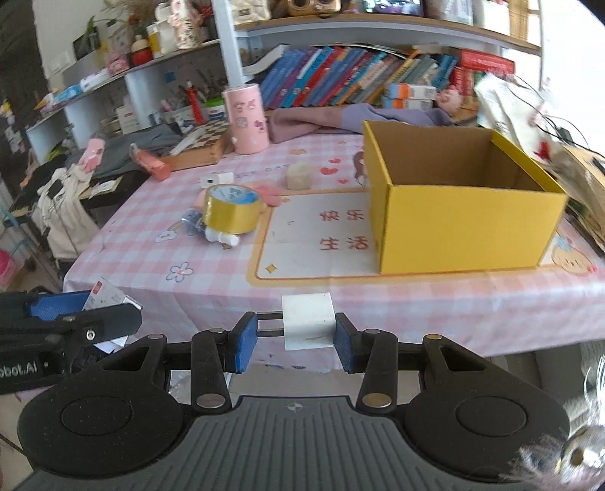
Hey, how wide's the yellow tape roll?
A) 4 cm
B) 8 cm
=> B) 8 cm
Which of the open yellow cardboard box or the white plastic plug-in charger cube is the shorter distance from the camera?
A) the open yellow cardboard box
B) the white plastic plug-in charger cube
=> B) the white plastic plug-in charger cube
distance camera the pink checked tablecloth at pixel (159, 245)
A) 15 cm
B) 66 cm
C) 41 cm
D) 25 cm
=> C) 41 cm
